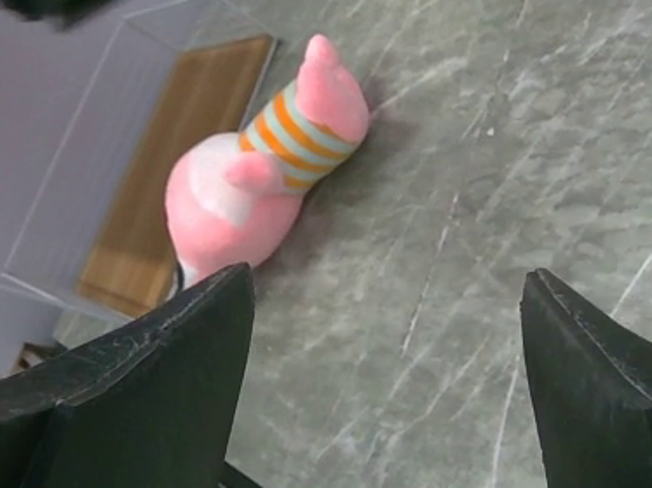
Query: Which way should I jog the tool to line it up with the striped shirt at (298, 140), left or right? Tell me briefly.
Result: From what I can see, left.
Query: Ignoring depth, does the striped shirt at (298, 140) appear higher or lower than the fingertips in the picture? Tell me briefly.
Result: The striped shirt at (298, 140) is higher in the picture.
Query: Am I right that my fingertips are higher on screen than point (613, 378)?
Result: Yes.
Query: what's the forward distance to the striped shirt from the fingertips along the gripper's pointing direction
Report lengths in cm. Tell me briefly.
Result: It's 24.0 cm.
